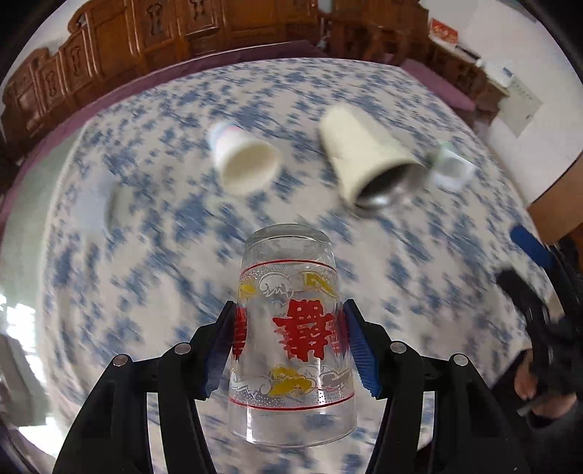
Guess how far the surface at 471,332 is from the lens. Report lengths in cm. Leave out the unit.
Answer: 19.5
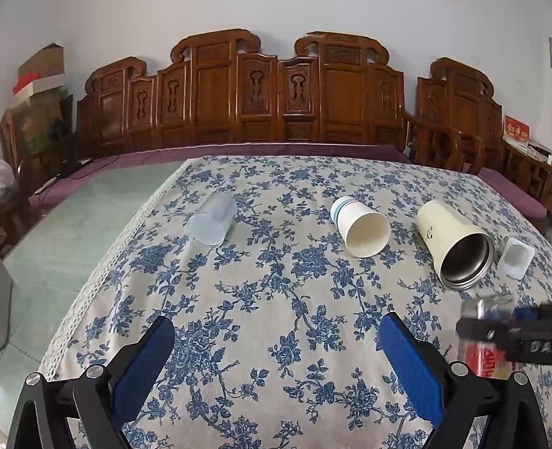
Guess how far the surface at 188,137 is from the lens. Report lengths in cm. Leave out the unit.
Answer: 133.2
